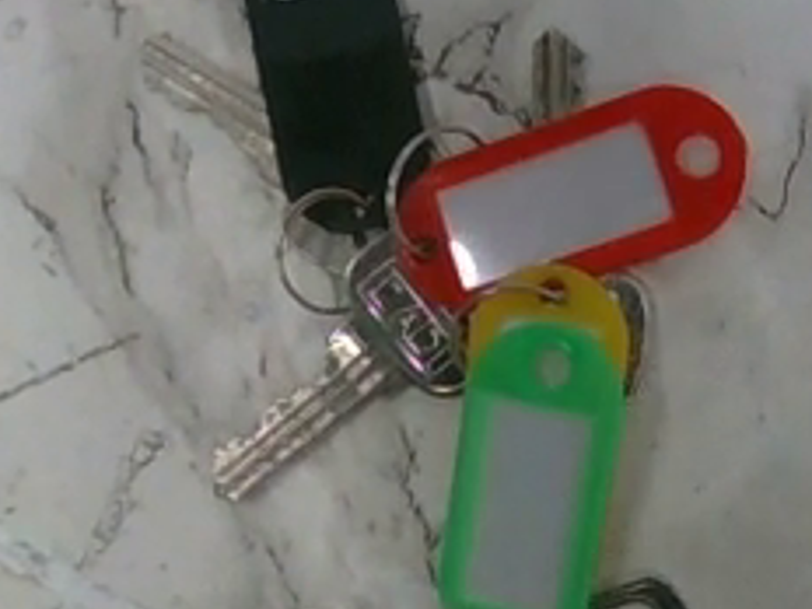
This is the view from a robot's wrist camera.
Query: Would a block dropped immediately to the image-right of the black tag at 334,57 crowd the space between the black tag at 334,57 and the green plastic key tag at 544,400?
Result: Yes.
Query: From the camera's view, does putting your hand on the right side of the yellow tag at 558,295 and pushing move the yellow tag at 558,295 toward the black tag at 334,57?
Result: Yes.
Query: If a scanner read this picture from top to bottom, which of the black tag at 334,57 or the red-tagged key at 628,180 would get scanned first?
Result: The black tag.
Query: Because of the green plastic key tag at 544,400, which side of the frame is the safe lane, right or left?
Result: Left.
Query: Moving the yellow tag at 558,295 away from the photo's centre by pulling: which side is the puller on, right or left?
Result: Right.
